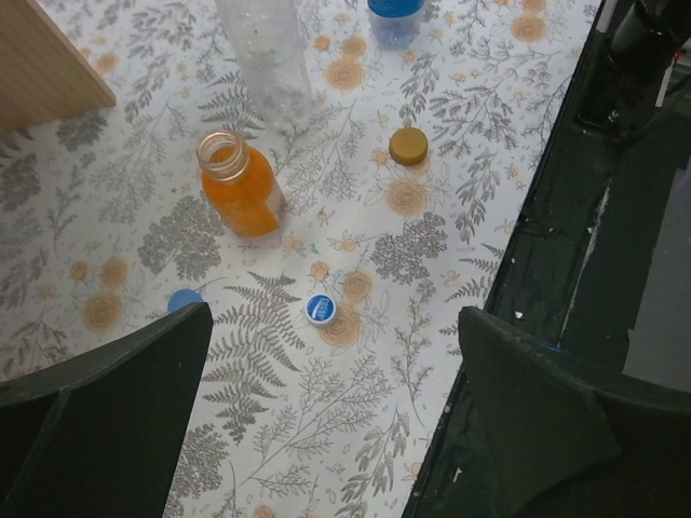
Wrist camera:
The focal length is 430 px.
Between pixel x=583, y=19 and pixel x=337, y=484, what's the distance?
A: 148.8 cm
B: 56.2 cm
C: 91.4 cm
=> B
how far away is pixel x=383, y=201 from pixel x=311, y=173
A: 4.1 cm
B: 8.3 cm
C: 16.7 cm
D: 33.8 cm
=> B
how far away is pixel x=137, y=440 from the camera in this shot
A: 4.8 cm
B: 13.5 cm
C: 6.8 cm
D: 9.6 cm
=> D
Camera-to-pixel x=311, y=173 range?
A: 44.9 cm
B: 24.1 cm
=> A
Given pixel x=338, y=227 and pixel x=323, y=448, return the one closer to the camera.
A: pixel x=323, y=448
B: pixel x=338, y=227
=> A
Is the distance from the camera to pixel x=337, y=484 smaller than the distance from the camera to pixel x=583, y=19?
A: Yes
B: No
=> A
What depth would a depth sensor at the camera report for pixel x=383, y=201?
A: 70.1 cm
B: 26.6 cm
C: 43.2 cm
=> C
Can you estimate how far pixel x=338, y=227 is from pixel x=323, y=448?
A: 13.0 cm
B: 8.2 cm
C: 32.6 cm
D: 20.6 cm
=> D
